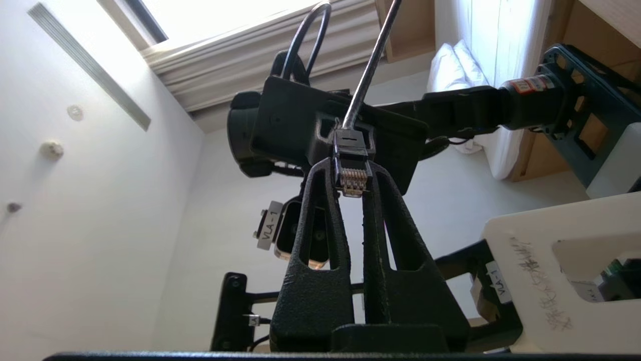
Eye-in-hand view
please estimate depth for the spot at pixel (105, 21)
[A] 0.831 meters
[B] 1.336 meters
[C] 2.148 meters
C
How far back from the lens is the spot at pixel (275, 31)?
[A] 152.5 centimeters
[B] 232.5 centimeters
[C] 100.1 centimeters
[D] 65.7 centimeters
B
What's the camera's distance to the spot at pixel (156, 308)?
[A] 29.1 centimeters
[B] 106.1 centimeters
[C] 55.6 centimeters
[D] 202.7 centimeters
D
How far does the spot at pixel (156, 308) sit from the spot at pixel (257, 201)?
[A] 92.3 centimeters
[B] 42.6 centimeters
A
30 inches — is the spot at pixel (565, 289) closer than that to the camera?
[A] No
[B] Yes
B
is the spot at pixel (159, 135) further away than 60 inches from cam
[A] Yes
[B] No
A
